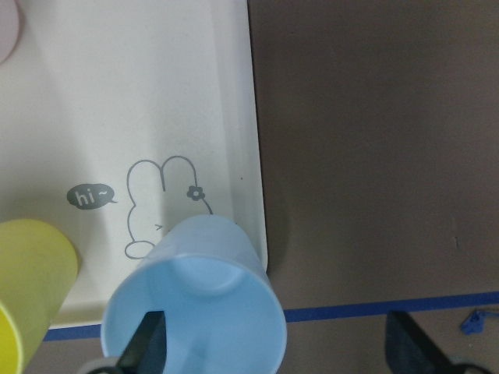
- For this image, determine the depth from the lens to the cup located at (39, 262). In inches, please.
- roughly 7.1 inches
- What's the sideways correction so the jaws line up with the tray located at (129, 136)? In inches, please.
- left 3.3 inches
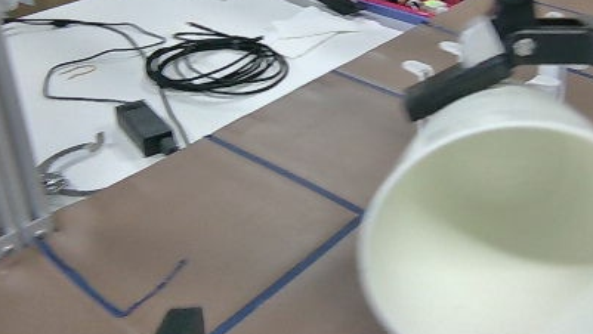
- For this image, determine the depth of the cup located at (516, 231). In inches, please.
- roughly 9.3 inches
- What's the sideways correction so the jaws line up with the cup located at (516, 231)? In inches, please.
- right 1.5 inches
